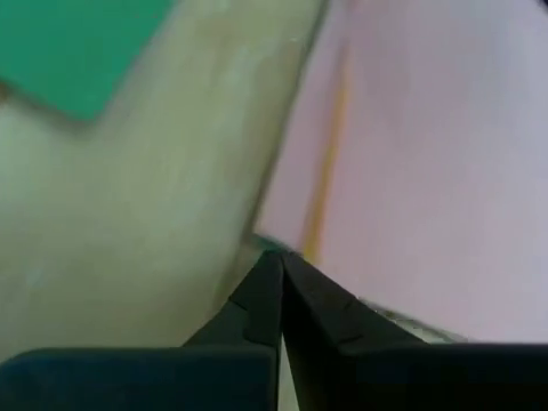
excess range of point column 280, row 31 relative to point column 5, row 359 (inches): 2.4
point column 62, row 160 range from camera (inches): 3.5
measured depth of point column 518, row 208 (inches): 8.5
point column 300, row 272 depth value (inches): 3.6
